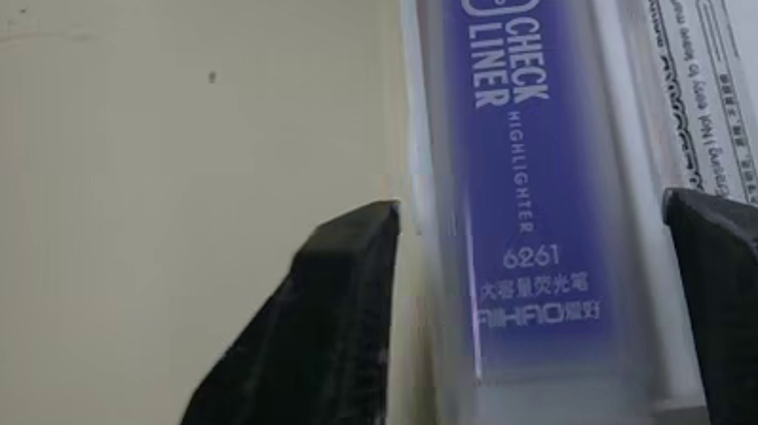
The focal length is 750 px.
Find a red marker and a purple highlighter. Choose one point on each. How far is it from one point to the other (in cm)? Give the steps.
Red marker: at (692, 107), depth ≈ 11.9 cm
Purple highlighter: at (511, 192), depth ≈ 10.1 cm
Offset in the image plane ≈ 3.2 cm
Depth offset = 11.9 − 10.1 = 1.8 cm
Straight-line distance = √(offset in the image plane² + depth offset²) = √(3.2² + 1.8²) = 3.7 cm
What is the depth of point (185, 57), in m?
0.141
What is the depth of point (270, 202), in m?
0.130
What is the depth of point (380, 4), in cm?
14.1
